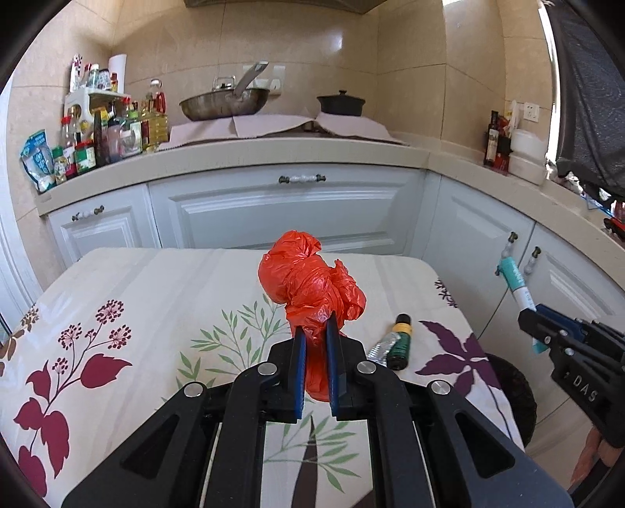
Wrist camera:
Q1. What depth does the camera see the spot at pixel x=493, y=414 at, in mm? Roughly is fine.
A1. Approximately 154 mm.

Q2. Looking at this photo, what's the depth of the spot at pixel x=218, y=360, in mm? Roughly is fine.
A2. Approximately 217 mm.

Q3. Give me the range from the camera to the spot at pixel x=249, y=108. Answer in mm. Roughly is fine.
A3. Approximately 615 mm.

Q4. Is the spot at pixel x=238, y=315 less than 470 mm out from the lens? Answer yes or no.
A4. Yes.

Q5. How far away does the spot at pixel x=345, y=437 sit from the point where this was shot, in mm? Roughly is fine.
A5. Approximately 159 mm.

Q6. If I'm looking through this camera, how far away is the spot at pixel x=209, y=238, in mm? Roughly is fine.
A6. Approximately 581 mm.

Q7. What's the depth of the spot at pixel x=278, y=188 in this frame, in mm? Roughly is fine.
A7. Approximately 571 mm.

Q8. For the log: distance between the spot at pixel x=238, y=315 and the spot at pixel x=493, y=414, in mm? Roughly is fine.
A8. Approximately 313 mm.

